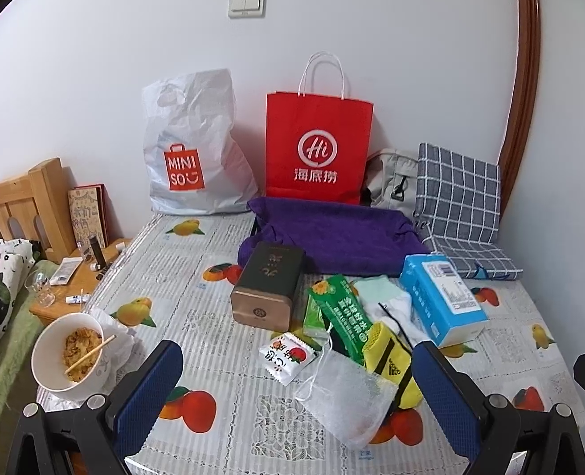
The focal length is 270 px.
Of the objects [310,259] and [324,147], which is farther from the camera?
[324,147]

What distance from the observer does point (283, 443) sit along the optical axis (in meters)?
0.230

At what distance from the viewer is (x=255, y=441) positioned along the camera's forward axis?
0.229 meters

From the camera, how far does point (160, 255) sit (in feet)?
1.585

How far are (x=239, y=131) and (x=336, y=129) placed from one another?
10.46 inches

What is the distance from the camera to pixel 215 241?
53.0cm

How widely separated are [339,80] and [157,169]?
482 millimetres

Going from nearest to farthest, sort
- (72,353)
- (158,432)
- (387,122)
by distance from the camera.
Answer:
(158,432) < (72,353) < (387,122)

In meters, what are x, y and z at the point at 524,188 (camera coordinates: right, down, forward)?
(0.698, -0.171, 0.602)

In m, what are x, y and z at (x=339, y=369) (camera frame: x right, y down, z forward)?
(0.058, 0.162, 0.308)

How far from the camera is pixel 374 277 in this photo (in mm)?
458

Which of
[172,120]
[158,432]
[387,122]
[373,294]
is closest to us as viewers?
[158,432]

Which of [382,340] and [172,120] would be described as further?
[172,120]

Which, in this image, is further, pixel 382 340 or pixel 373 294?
pixel 373 294

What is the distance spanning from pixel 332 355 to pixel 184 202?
0.453 meters

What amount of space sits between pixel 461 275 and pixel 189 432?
54.0cm

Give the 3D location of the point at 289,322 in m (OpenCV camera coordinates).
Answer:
(-0.004, 0.113, 0.353)

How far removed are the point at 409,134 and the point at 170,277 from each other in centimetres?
67.6

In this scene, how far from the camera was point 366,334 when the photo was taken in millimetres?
304

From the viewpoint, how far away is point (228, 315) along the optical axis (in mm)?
382

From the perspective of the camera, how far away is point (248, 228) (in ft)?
1.898

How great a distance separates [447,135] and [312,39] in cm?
45.0

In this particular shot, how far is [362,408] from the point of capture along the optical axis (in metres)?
0.266
